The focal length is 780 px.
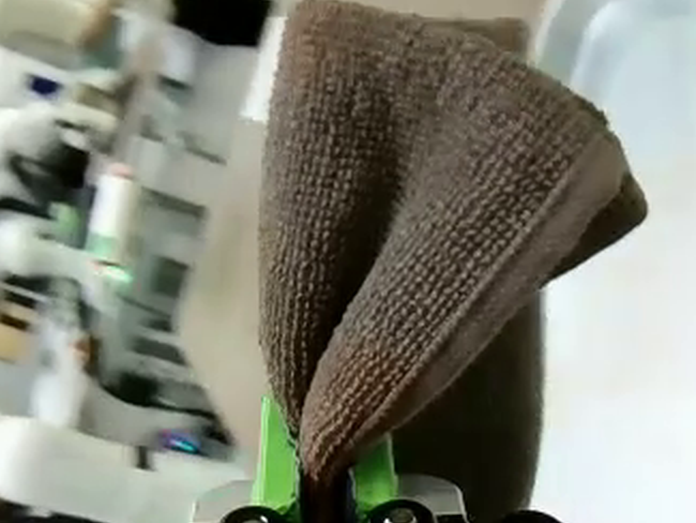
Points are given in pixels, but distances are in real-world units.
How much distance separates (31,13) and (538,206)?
6.112 metres

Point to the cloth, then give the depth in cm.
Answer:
(414, 232), 11.6 cm

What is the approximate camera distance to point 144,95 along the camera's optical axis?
2.275 metres

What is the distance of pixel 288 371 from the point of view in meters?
0.123

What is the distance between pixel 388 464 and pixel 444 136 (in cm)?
5.0

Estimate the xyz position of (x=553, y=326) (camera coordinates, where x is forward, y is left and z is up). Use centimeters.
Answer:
(42.8, -11.5, -3.7)

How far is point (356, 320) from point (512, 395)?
49 mm

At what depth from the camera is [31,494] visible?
859 millimetres

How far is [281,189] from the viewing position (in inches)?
4.87

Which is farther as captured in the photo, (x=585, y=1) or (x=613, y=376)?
(x=585, y=1)

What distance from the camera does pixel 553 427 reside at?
0.406 m

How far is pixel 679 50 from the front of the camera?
386 millimetres

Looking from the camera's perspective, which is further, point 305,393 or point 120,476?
point 120,476

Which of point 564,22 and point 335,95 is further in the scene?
point 564,22

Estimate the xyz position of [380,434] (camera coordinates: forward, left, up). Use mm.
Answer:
(115, -5, -26)

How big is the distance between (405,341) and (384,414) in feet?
0.037

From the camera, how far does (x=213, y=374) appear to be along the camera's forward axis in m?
0.947

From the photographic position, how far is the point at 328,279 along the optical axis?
0.122 m
